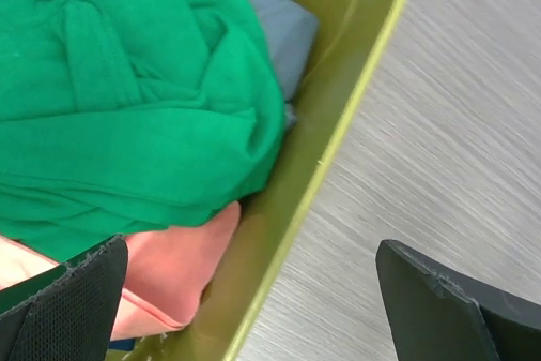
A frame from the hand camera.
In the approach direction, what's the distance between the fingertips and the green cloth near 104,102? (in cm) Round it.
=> 10 cm
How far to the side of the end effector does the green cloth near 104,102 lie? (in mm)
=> left by 82 mm
